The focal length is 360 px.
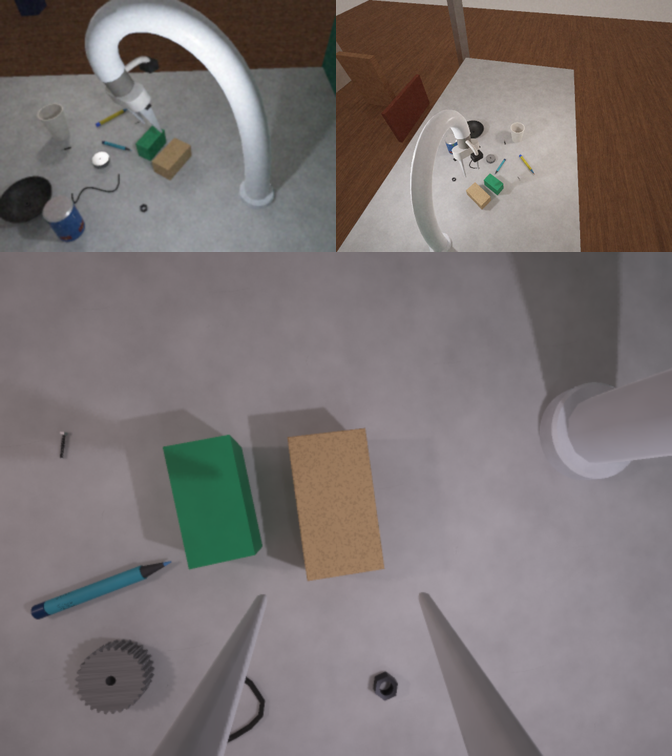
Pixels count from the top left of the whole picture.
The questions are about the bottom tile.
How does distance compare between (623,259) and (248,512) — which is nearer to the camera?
(248,512)

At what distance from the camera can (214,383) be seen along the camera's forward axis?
0.32m

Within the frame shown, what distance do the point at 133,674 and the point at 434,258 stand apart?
450mm

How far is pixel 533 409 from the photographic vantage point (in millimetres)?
351

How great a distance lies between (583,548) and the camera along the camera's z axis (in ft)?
1.17

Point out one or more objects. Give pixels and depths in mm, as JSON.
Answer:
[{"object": "block", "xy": [212, 501], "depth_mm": 264}, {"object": "gear", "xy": [115, 676], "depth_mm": 293}, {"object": "nut", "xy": [389, 691], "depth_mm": 330}, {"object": "bolt", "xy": [62, 443], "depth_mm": 304}, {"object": "box", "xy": [335, 503], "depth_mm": 280}, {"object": "marker", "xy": [94, 590], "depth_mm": 298}]

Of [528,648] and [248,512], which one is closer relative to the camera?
[248,512]

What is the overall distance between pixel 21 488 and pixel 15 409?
0.07 m

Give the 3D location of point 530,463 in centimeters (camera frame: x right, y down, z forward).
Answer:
(18.7, -3.9, 35.1)

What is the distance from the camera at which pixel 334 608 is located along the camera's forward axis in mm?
330

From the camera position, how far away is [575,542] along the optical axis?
35.5 cm

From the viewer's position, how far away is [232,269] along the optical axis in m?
0.32

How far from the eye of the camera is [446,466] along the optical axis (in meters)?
0.34

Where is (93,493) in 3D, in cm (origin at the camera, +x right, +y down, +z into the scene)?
(-20.6, -0.9, 31.0)

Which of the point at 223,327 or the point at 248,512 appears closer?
the point at 248,512

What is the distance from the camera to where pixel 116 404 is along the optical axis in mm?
312

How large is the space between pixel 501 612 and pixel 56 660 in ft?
1.29

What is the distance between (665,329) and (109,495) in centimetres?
55.3
